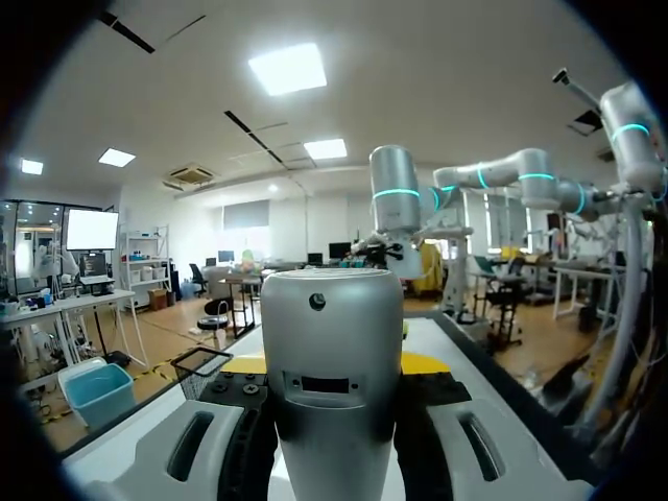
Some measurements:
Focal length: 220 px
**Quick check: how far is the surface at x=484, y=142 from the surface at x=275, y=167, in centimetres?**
371.7 cm.

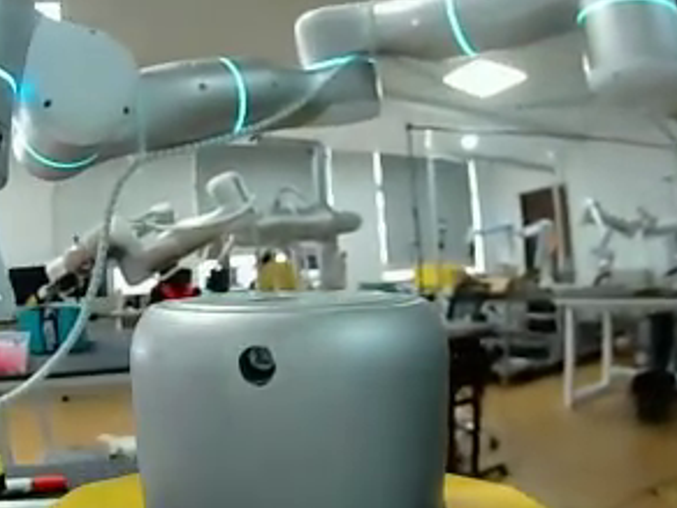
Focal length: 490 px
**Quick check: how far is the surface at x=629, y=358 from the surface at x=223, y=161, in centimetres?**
417.0 cm.

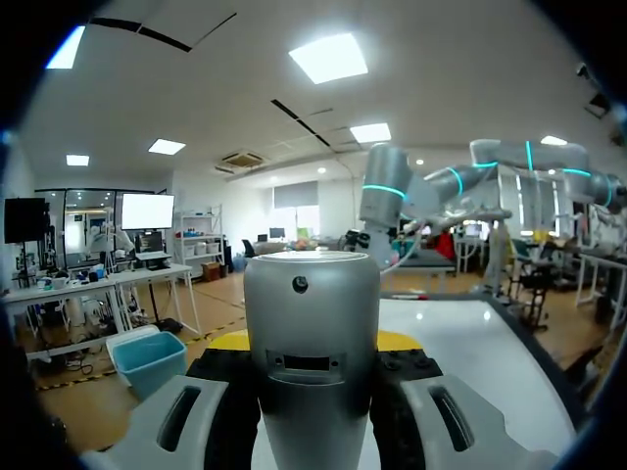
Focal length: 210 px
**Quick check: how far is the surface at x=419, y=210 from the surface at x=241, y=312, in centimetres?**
258.4 cm.

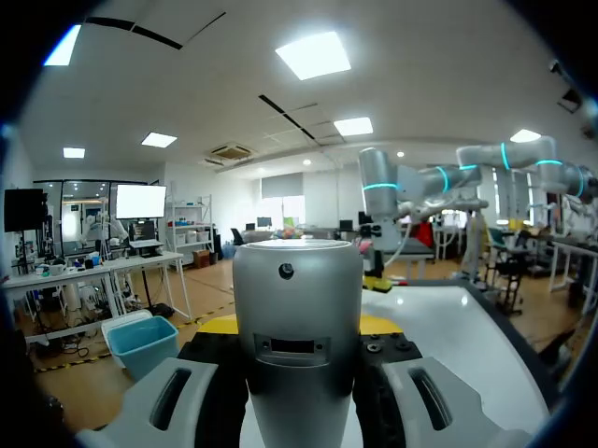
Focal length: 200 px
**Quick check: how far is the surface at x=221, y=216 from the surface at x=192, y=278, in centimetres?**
242.7 cm.

